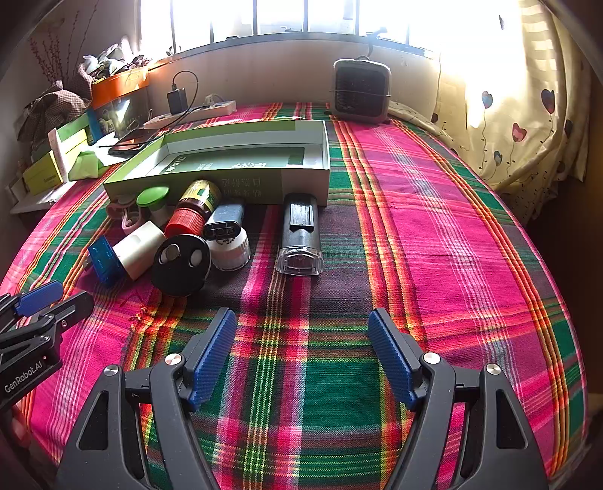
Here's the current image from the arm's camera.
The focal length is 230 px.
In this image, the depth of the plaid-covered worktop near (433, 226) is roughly 7.0 in.
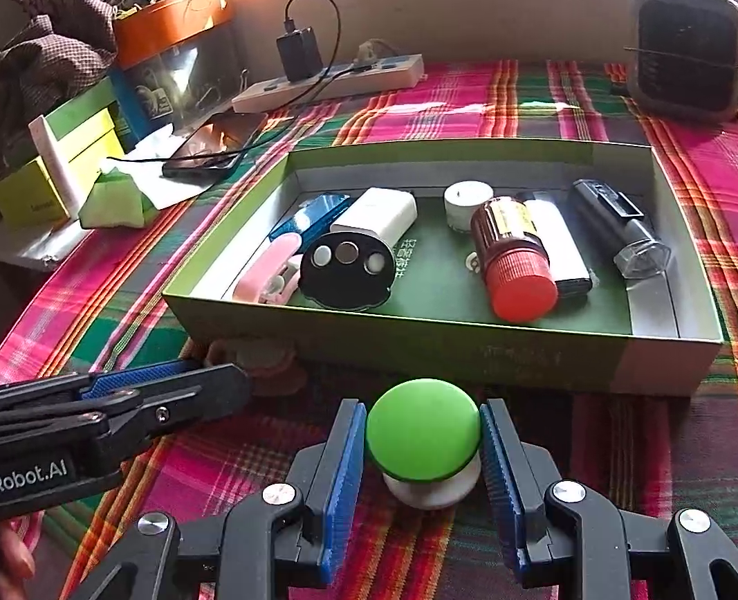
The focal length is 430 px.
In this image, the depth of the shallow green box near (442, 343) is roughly 5.8 in.
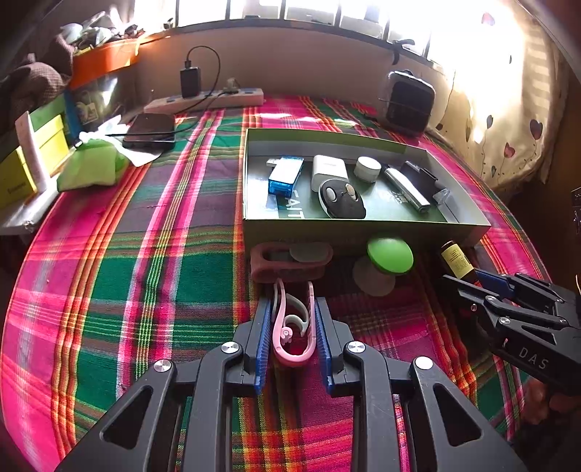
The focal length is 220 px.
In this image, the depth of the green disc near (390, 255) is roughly 5.0 in.
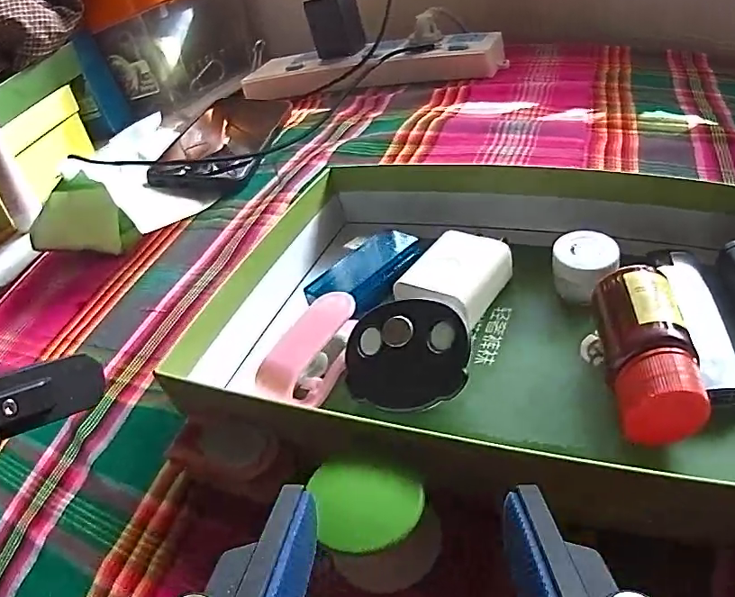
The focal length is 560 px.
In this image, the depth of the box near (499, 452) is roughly 5.1 in.
